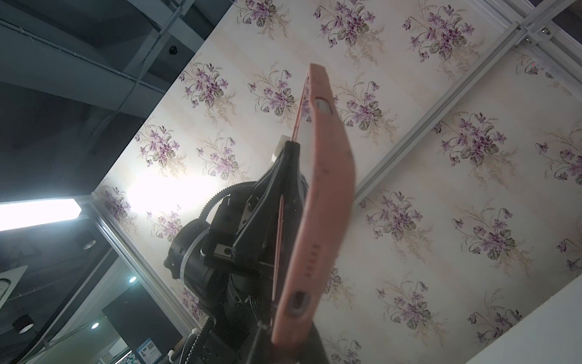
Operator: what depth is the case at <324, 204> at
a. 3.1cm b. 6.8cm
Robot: b
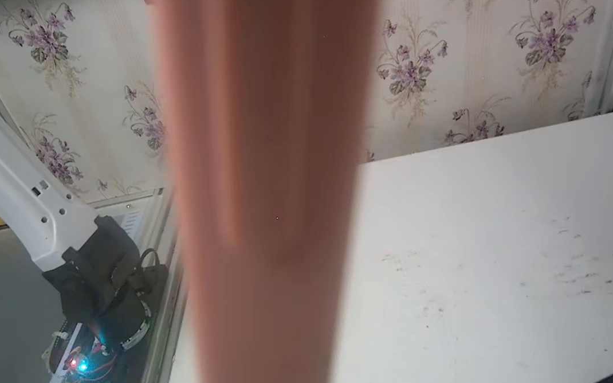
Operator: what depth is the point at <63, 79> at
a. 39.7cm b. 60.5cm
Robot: b
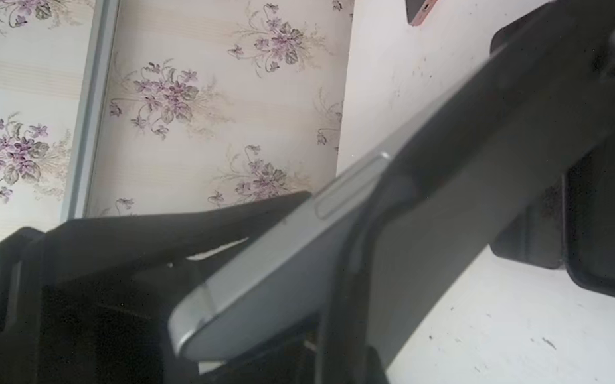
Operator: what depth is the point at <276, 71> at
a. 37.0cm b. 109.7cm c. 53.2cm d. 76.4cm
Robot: d
